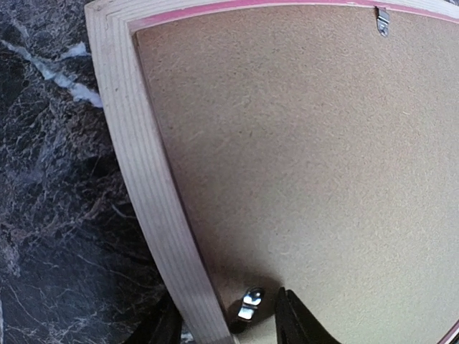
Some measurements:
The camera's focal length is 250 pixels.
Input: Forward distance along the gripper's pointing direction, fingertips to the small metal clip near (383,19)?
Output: Around 6.9cm forward.
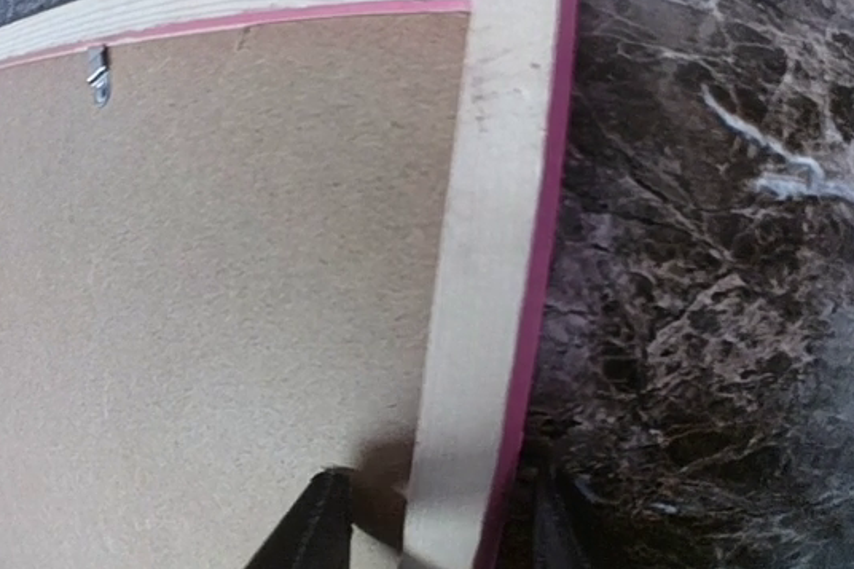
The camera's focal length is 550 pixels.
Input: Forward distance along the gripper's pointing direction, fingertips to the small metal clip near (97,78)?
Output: Around 8.5cm forward.
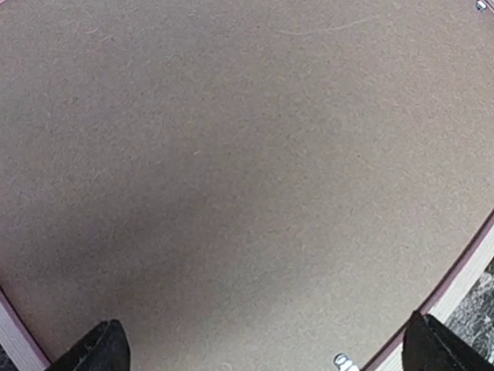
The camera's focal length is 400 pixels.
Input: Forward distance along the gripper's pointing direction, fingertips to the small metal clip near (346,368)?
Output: Around 5.3cm forward.
